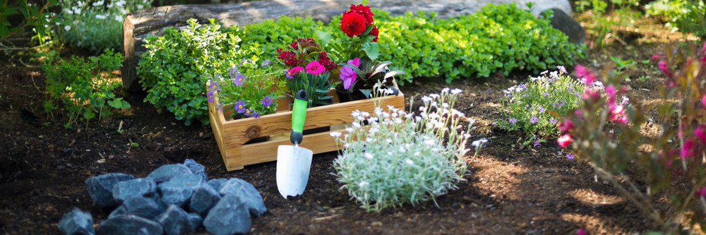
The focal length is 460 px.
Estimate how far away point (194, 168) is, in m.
2.529
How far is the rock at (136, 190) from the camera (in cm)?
211.3
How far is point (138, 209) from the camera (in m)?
2.029
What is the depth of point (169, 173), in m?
2.350
